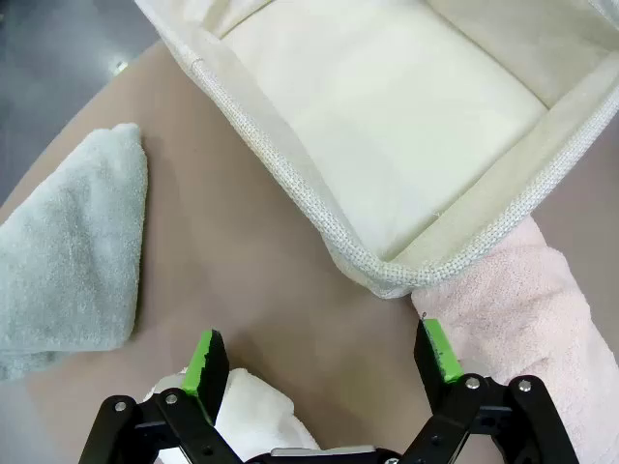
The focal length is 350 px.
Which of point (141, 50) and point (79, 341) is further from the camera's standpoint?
point (141, 50)

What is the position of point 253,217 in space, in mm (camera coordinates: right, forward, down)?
(-40, 258, -14)

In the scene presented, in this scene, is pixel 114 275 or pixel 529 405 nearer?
pixel 529 405

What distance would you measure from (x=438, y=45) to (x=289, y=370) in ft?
0.928

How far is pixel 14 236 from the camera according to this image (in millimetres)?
163

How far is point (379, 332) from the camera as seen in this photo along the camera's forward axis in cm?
23.7

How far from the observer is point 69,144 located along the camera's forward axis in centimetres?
29.8

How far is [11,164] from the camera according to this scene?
1.472 meters

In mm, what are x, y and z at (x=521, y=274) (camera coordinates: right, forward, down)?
(107, 152, 19)

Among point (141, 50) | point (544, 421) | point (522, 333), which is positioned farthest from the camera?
point (141, 50)

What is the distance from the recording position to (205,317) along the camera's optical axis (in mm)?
256

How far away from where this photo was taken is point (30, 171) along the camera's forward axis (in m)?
0.306

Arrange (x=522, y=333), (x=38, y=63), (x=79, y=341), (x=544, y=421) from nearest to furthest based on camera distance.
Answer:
(x=544, y=421)
(x=522, y=333)
(x=79, y=341)
(x=38, y=63)

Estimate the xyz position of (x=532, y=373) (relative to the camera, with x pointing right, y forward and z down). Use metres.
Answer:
(0.104, 0.131, 0.064)

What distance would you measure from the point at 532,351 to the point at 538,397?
65 millimetres

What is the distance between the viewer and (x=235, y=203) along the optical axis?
0.262 metres

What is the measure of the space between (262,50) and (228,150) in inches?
3.68

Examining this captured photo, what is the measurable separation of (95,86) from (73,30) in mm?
647

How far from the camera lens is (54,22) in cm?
158.6

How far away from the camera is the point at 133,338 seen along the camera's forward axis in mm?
263

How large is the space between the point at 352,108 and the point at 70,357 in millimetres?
342

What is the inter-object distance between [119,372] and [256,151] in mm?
253

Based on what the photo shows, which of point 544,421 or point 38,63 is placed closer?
point 544,421
